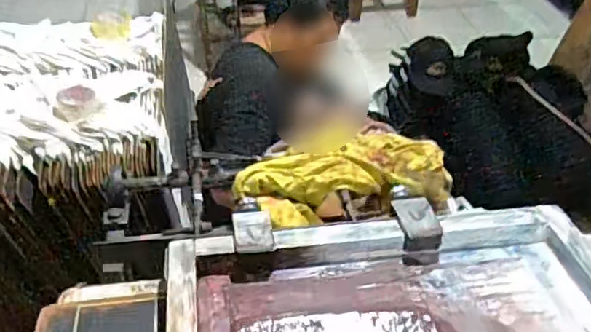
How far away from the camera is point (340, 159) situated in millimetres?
893

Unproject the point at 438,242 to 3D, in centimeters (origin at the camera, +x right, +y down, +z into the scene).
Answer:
(20.3, 10.8, 82.6)

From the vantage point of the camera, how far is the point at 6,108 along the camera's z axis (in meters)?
1.346

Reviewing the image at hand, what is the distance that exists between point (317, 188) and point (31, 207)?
0.734 m

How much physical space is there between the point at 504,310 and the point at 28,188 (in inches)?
40.20

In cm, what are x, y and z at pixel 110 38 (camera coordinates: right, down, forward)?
(-51.4, -35.5, 161.2)

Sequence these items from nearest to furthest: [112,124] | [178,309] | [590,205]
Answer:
[178,309] < [112,124] < [590,205]

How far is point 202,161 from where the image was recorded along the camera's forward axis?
0.932 metres

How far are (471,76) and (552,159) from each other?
0.409 meters

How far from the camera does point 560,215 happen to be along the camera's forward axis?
84.0 cm

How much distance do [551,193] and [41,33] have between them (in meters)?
1.642

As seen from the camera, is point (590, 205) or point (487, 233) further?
point (590, 205)

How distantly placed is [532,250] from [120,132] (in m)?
0.915

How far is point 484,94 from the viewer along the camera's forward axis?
6.761ft

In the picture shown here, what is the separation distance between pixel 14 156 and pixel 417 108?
1.387 m

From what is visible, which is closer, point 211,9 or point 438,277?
point 438,277

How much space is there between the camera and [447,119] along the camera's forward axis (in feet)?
6.909

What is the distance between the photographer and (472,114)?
2.070m

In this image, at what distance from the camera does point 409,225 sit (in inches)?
31.67

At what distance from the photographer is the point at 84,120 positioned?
4.372 feet

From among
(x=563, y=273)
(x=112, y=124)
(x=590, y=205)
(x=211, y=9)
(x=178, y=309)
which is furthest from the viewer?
(x=211, y=9)

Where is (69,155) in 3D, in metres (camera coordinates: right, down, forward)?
(-0.500, -0.023, 1.285)
